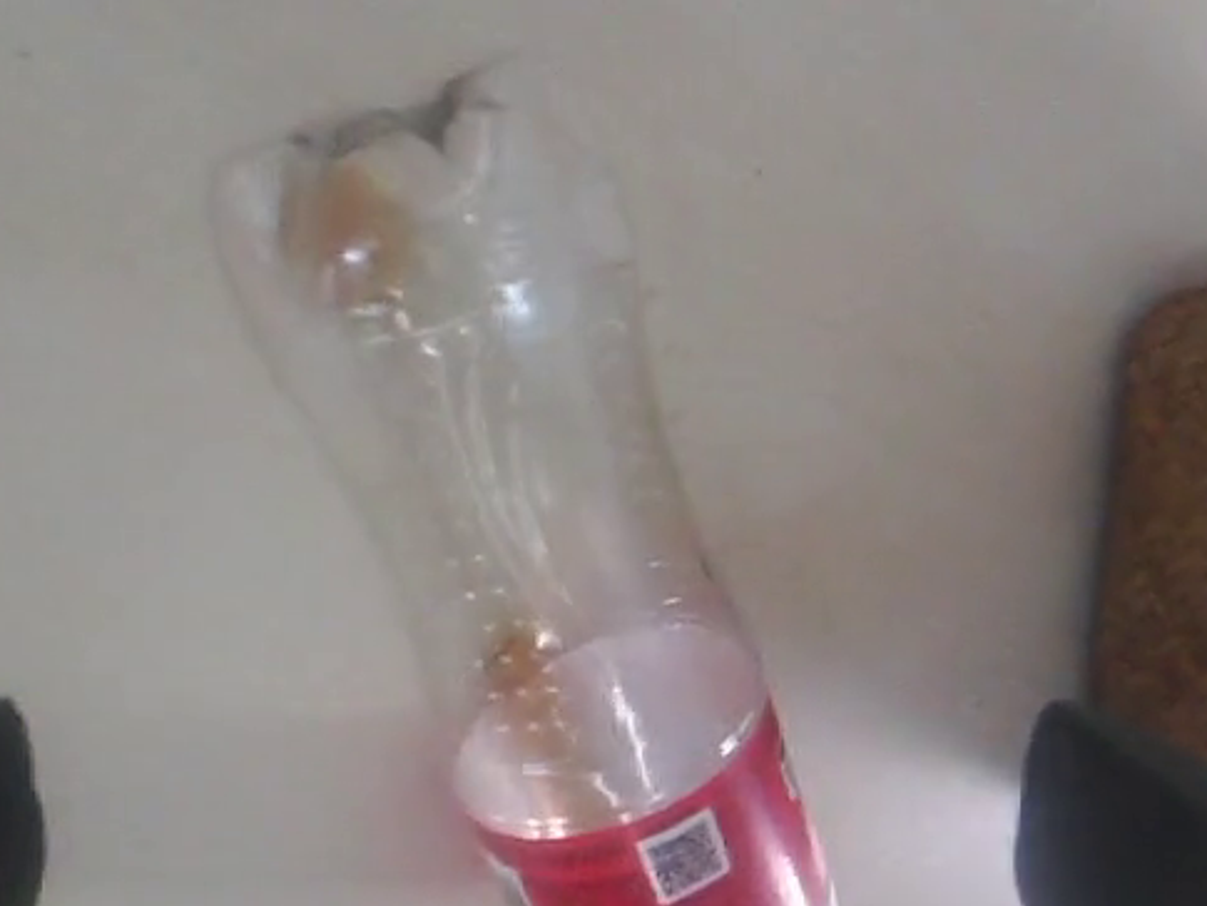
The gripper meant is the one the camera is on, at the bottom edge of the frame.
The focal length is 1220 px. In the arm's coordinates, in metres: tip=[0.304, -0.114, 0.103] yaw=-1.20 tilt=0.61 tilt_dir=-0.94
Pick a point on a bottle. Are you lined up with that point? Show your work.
Bottle: at (426, 257)
Where the gripper would land if lowered straight down: (168, 584)
Offset right in the image: about 0.056 m
Offset up in the image: about 0.060 m
Image right, in the arm's axes = (cos(yaw), sin(yaw)) = (cos(-1.20), sin(-1.20)) = (0.362, -0.932)
Image up, in the arm's axes = (-sin(yaw), cos(yaw)) = (0.932, 0.362)
Move = offset right * image right + offset up * image up = 0.056 * (0.362, -0.932) + 0.060 * (0.932, 0.362) = (0.076, -0.030) m
Goal = tip + move = (0.304, -0.114) + (0.076, -0.030) = (0.380, -0.144) m
Distance to move = sqrt(0.076^2 + (-0.030)^2) = 0.082 m
Lined up (within 0.02 m)? 0.082 >= 0.02, so no
